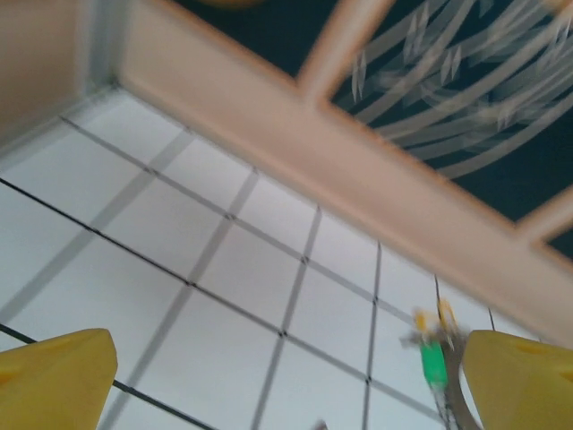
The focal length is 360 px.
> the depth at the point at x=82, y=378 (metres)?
Approximately 0.081 m.
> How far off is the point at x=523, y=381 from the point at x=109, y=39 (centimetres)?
Approximately 52.2 cm.
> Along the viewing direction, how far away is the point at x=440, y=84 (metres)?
Approximately 0.395 m.
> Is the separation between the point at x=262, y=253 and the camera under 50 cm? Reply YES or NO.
YES.
